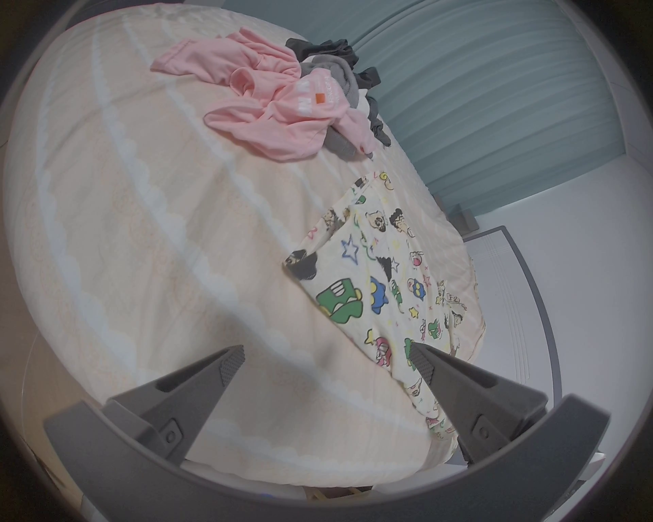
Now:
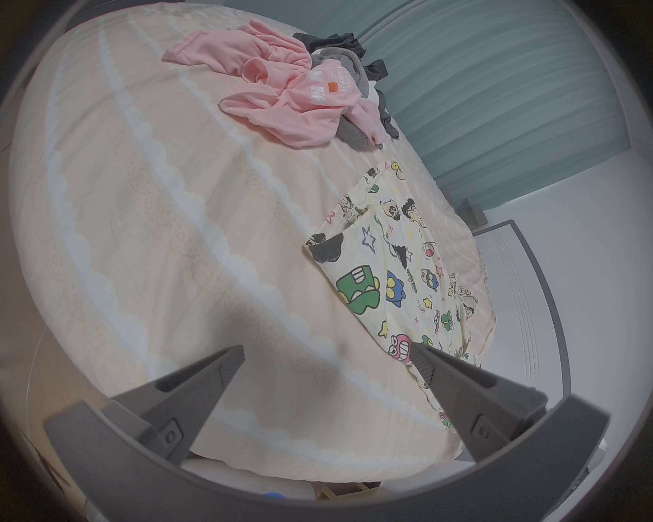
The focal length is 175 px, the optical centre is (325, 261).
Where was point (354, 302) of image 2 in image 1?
[336, 313]
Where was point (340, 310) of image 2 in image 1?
[321, 323]
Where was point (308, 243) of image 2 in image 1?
[288, 260]
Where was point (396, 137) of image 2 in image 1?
[388, 144]
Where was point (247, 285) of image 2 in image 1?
[227, 304]
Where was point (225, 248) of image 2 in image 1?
[206, 269]
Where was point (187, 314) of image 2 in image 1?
[172, 332]
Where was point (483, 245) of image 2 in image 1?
[474, 251]
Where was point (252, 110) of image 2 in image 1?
[236, 124]
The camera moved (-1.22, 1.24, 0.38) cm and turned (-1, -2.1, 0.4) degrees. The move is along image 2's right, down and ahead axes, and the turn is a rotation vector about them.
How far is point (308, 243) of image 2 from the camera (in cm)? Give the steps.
Match in image 1: (288, 260)
Lens distortion: small
With the camera's turn undone = (288, 260) rotated by (1, 2.1, -0.4) degrees = (295, 257)
Shift in y = 257 - 243 = 14 px
Pixels from centre = 257 - 261 = -4 px
Depth = (focal length × move down - pixels from centre × move ahead) / shift = (175 × 1.24 - (-4) × 0.38) / 14 = (217 - (-1.52)) / 14 = 218.52 / 14 = 15.6 cm
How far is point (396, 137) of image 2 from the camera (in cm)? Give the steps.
Match in image 1: (388, 144)
Lens distortion: too large to triangulate
Estimated depth ≈ 54.1 cm
